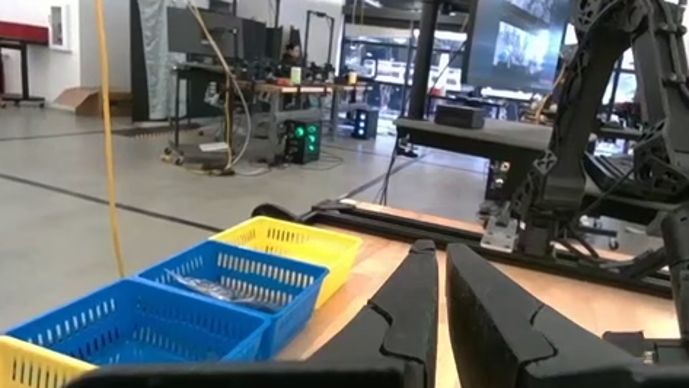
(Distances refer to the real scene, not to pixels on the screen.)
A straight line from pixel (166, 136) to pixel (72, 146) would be 108 cm long.
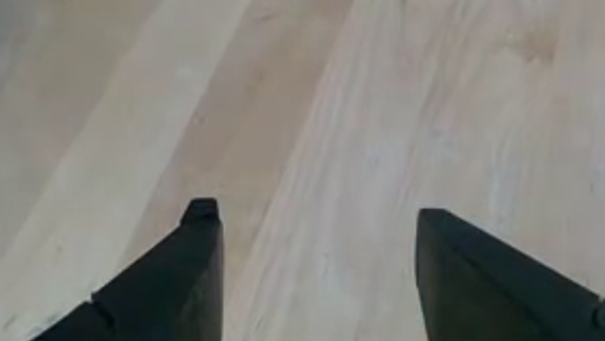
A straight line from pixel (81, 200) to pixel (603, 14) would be 24 cm long.
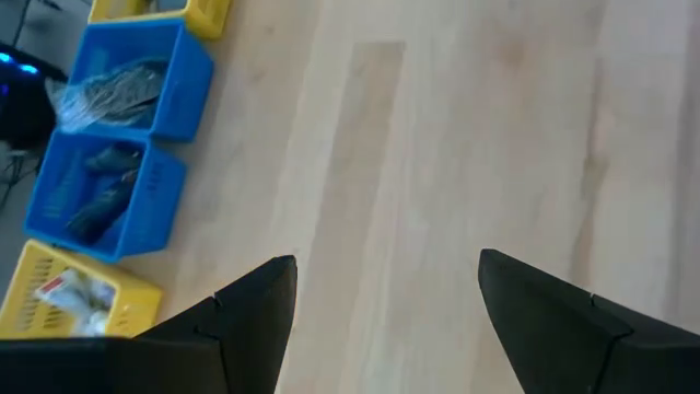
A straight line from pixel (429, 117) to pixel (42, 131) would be 248 cm long.
